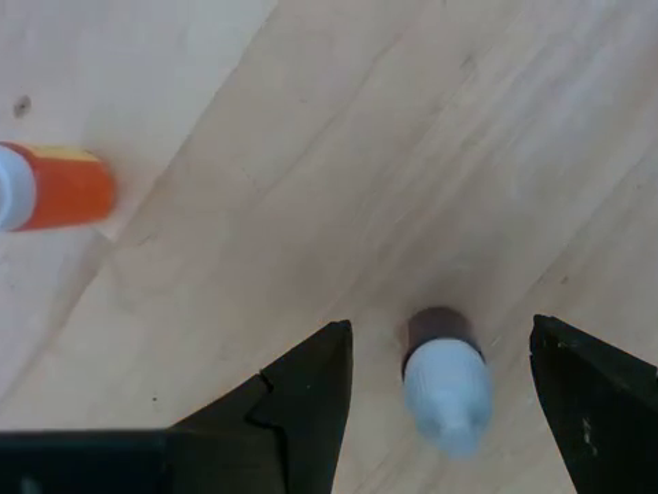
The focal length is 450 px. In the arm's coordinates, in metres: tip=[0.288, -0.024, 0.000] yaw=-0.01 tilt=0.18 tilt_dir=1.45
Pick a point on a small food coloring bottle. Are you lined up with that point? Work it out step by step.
Small food coloring bottle: pixel (444, 378)
Where the gripper would land: (438, 329)
Error right in the image ≈ -0.001 m
Error up in the image ≈ -0.002 m
Image right, in the arm's axes = (cos(yaw), sin(yaw)) = (cos(-0.01), sin(-0.01)) = (1.000, -0.010)
Image up, in the arm's axes = (-sin(yaw), cos(yaw)) = (0.010, 1.000)
Move = error right · image right + error up · image up = -0.001 · (1.000, -0.010) + (-0.002) · (0.010, 1.000) = (-0.001, -0.002) m
New position = tip + move = (0.288, -0.024) + (-0.001, -0.002) = (0.287, -0.026) m
Length of the move = √((-0.001)² + (-0.002)²) = 0.002 m
Lined up (within 0.02 m)? 0.002 < 0.02, so yes
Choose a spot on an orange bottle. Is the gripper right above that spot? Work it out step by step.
Orange bottle: pixel (37, 191)
Where the gripper would land: (438, 329)
Error right in the image ≈ -0.083 m
Error up in the image ≈ 0.034 m
Image right, in the arm's axes = (cos(yaw), sin(yaw)) = (cos(-0.01), sin(-0.01)) = (1.000, -0.010)
Image up, in the arm's axes = (-sin(yaw), cos(yaw)) = (0.010, 1.000)
Move = error right · image right + error up · image up = -0.083 · (1.000, -0.010) + 0.034 · (0.010, 1.000) = (-0.083, 0.035) m
New position = tip + move = (0.288, -0.024) + (-0.083, 0.035) = (0.205, 0.011) m
Length of the move = √((-0.083)² + 0.035²) = 0.090 m
Lined up (within 0.02 m)? 0.090 ≥ 0.02, so no
